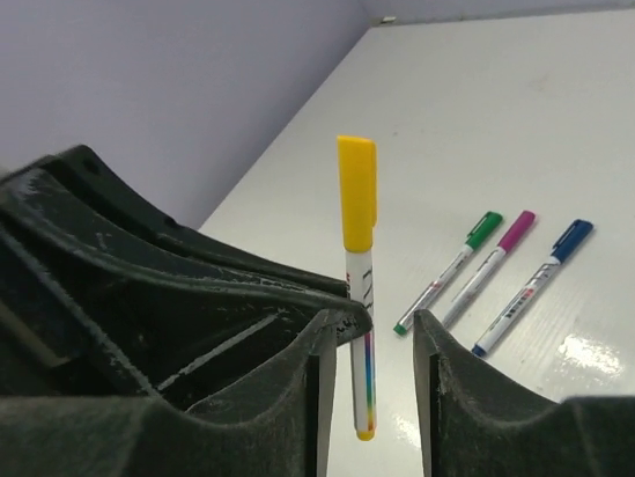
1. Which side of the image centre is crowded by the green-capped pen at column 489, row 221, right or left?
right
2. Is the gripper's horizontal pixel coordinate larger or smaller than the green-capped pen at column 489, row 221's, when x is measured from the right edge of the camera image?
larger
3. A tight bounding box around the yellow cap at column 359, row 181 must grow to also include the purple-capped pen at column 469, row 293. Which side edge has to be pushed outward, the left or right one?
right
4. Turn the image upside down: which of the purple-capped pen at column 469, row 293 or the yellow cap at column 359, row 181 would now appear lower?
the yellow cap
5. When shrinking the frame from the right edge only, which survives the crop longest, the purple-capped pen at column 469, row 293 or the blue-capped pen at column 576, row 233?
the purple-capped pen
6. If the gripper swept sideways toward the blue-capped pen at column 576, row 233, which of its sides, right or left, would the gripper reach first, as seen from the camera?
left
